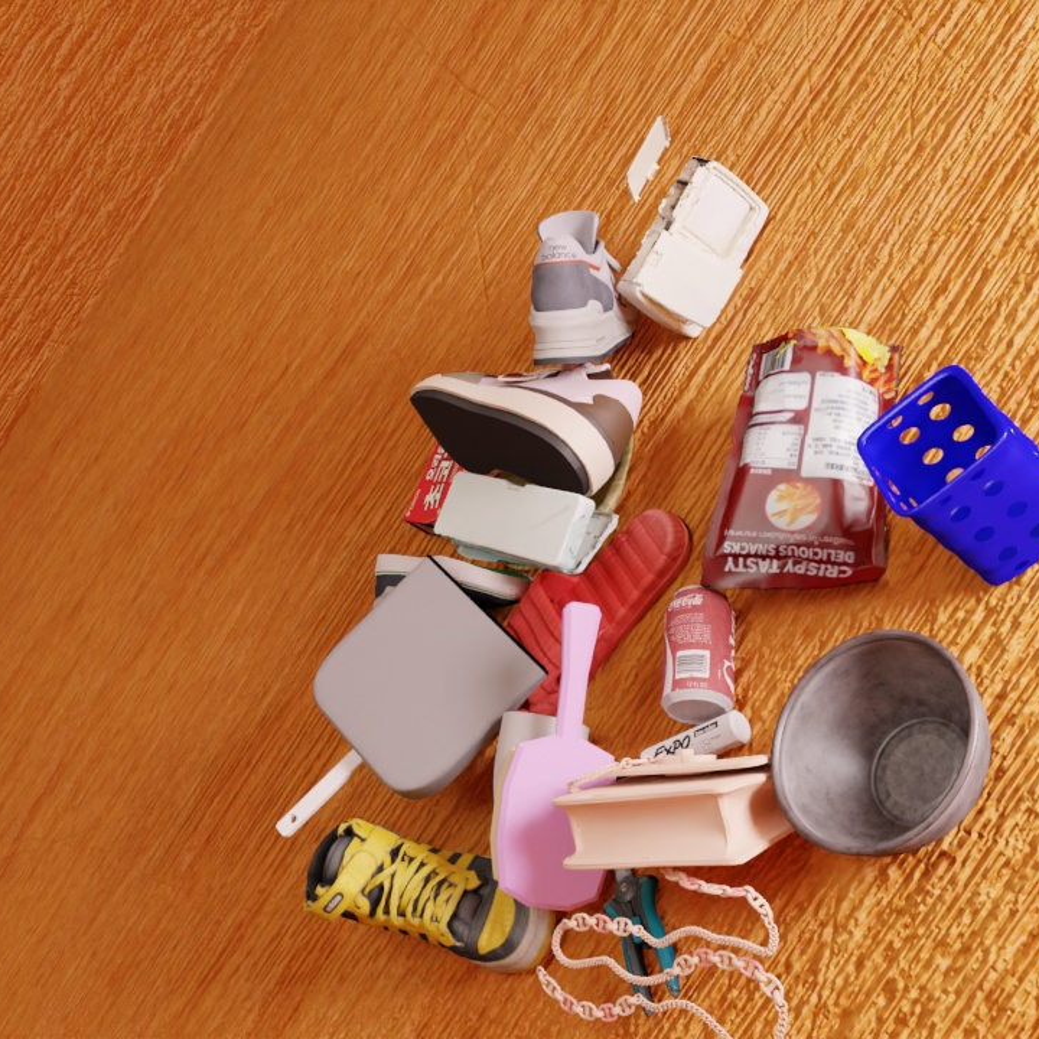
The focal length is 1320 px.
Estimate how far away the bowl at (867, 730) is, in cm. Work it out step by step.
Edge pixels: (881, 630), (879, 855)
True size parallel to the image plane ≈ 14.1 cm
Size in the image = sqrt((881 - 879)^2 + (855 - 630)^2) = 225 px
Depth = focal length * true size / size in the image = 1320 * 14.1 / 225 = 82.7 cm
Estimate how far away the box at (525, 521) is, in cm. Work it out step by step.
Edge pixels: (440, 507), (605, 541)
True size parallel to the image plane ≈ 15.0 cm
Size in the image = sqrt((605 - 440)^2 + (541 - 507)^2) = 168 px
Depth = focal length * true size / size in the image = 1320 * 15.0 / 168 = 117.9 cm
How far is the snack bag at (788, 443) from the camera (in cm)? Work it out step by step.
Edge pixels: (800, 329), (800, 588)
True size parallel to the image plane ≈ 19.5 cm
Size in the image = 588 - 329 = 259 px
Depth = focal length * true size / size in the image = 1320 * 19.5 / 259 = 99.4 cm
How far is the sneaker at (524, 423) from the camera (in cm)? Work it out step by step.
Edge pixels: (412, 391), (631, 436)
True size parallel to the image plane ≈ 20.9 cm
Size in the image = sqrt((631 - 412)^2 + (436 - 391)^2) = 224 px
Depth = focal length * true size / size in the image = 1320 * 20.9 / 224 = 123.2 cm
